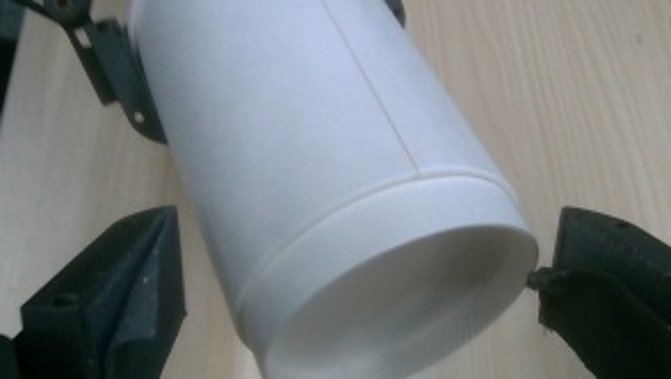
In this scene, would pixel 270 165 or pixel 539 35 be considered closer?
pixel 270 165

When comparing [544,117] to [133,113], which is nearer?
[133,113]

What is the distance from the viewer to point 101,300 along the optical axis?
0.213 feet

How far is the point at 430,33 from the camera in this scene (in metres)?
0.295

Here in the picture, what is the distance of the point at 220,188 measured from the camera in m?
0.103

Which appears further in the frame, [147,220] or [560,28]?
[560,28]

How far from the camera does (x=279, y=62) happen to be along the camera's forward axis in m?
0.107

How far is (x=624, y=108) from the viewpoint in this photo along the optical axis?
0.310 metres

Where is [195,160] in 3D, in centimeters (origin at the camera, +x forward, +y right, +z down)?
(11.3, -3.2, -0.7)

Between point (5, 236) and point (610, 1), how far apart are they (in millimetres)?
380

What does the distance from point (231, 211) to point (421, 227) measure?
39 mm

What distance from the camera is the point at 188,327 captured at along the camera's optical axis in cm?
21.3

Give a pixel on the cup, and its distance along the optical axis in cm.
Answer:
[295,119], 10.1 cm

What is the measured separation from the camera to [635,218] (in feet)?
0.939

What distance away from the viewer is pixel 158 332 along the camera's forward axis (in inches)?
3.10

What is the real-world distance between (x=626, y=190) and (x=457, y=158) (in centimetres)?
24.1

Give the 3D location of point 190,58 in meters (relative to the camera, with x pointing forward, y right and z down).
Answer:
(0.119, -0.035, -0.032)

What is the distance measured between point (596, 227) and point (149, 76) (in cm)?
11.4
